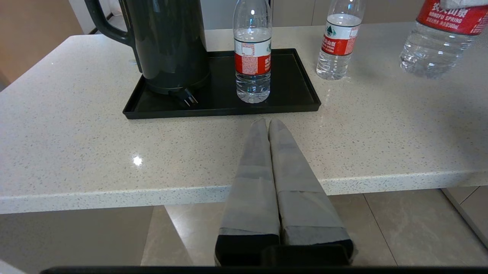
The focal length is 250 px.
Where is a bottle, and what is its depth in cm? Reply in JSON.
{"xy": [256, 80], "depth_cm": 42.9}
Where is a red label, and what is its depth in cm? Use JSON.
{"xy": [253, 66], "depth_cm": 41.2}
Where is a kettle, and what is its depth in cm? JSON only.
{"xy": [163, 36], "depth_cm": 40.2}
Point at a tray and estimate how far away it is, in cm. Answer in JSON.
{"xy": [294, 98], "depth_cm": 47.9}
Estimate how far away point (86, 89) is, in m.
0.513
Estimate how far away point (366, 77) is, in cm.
53.8
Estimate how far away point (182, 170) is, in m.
0.351
